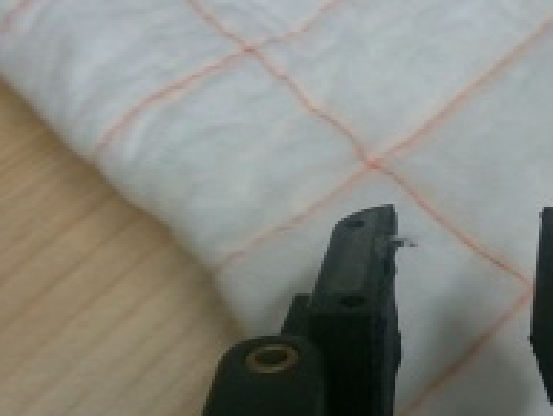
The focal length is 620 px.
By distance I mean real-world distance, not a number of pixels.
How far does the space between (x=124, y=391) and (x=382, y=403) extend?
71 millimetres

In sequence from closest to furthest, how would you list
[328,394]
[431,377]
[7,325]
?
[328,394], [431,377], [7,325]

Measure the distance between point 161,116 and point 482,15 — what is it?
0.085 metres

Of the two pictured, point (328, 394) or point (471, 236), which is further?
point (471, 236)

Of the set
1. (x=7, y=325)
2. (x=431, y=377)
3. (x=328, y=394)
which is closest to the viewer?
(x=328, y=394)

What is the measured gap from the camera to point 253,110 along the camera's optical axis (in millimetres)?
142

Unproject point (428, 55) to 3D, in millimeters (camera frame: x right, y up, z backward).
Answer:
(38, 38, -152)

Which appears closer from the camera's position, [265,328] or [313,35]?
[265,328]

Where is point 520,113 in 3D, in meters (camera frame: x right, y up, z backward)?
(0.057, 0.023, -0.141)

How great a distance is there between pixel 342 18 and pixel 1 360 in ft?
0.356

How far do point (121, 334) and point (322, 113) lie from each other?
0.064 m

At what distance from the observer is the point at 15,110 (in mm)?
172

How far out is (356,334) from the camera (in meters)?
0.070

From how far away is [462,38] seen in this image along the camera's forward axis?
0.505 ft

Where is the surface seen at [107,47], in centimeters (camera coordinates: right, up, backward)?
(-3.6, 3.5, -15.1)

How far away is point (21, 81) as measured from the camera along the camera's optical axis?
0.514 feet

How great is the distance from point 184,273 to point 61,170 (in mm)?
42

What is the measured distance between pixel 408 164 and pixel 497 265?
0.030 m

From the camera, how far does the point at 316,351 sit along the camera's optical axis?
0.228 feet

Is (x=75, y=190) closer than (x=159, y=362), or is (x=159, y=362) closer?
(x=159, y=362)

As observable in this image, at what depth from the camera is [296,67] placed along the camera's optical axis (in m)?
0.151

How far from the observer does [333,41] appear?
15.6 centimetres

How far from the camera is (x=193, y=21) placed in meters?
0.159
